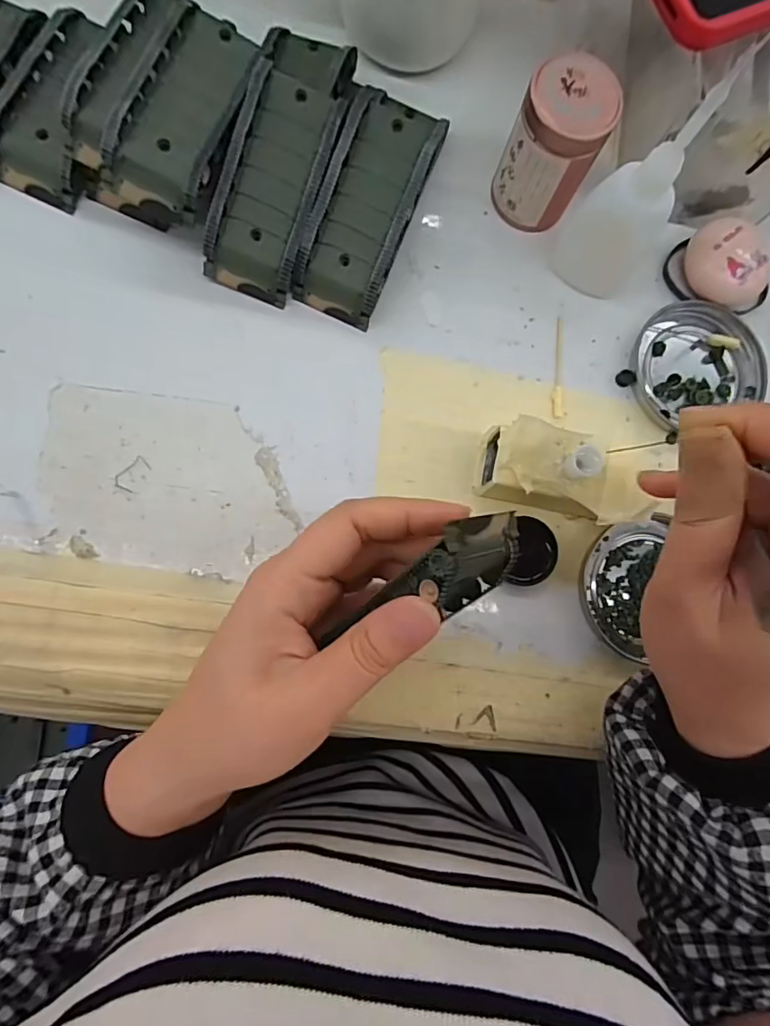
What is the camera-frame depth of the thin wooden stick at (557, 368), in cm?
29.7
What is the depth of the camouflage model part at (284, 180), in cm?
26.0
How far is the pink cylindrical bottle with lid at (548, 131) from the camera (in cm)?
27.4
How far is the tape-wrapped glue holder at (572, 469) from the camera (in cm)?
26.8
